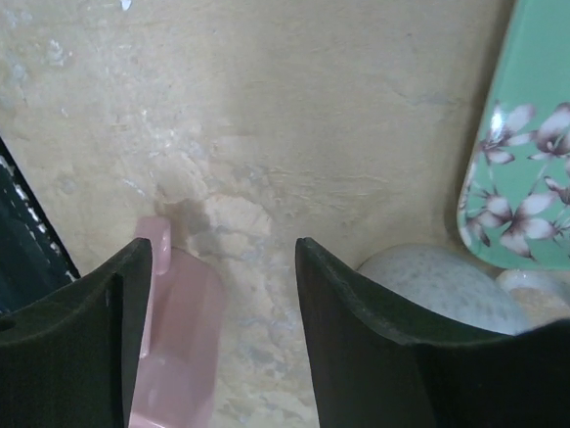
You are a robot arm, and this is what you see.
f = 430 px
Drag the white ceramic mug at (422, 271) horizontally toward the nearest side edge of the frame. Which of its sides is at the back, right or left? Left
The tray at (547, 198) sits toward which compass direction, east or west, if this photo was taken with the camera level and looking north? East
